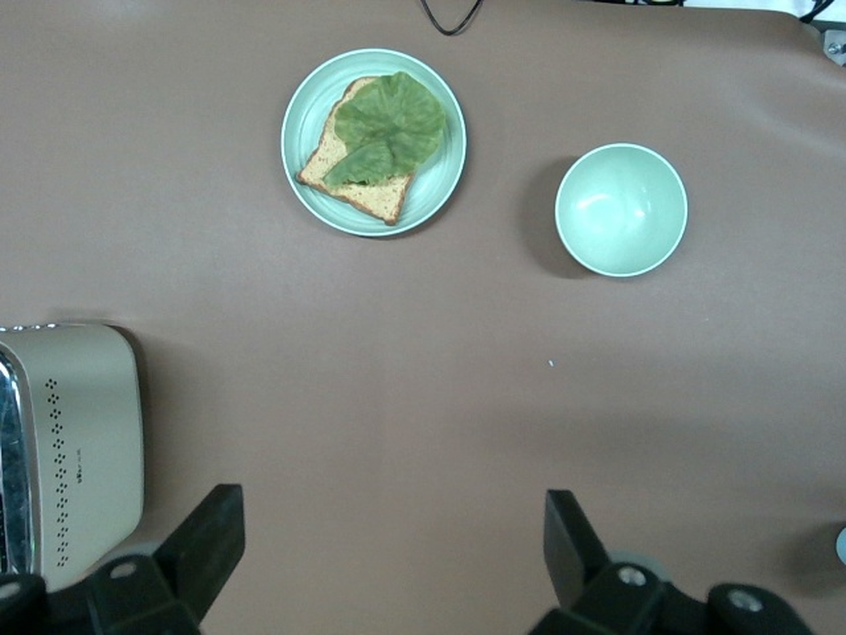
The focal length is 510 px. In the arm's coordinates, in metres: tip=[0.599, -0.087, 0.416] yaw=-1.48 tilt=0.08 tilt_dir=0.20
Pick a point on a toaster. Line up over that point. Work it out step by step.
Toaster: at (72, 435)
Where the gripper would land: (422, 373)
Gap right in the picture ≈ -0.319 m
Gap up in the picture ≈ -0.038 m
Picture right, in the arm's axes = (cos(yaw), sin(yaw)) = (cos(-1.48), sin(-1.48)) = (0.091, -0.996)
Picture up, in the arm's axes = (-sin(yaw), cos(yaw)) = (0.996, 0.091)
Move = gap right × picture right + gap up × picture up = -0.319 × (0.091, -0.996) + (-0.038) × (0.996, 0.091) = (-0.067, 0.314) m
Goal = tip + move = (0.599, -0.087) + (-0.067, 0.314) = (0.532, 0.227) m
Length of the move = √((-0.067)² + 0.314²) = 0.321 m
Lined up to begin with (within 0.02 m)? 0.321 ≥ 0.02, so no
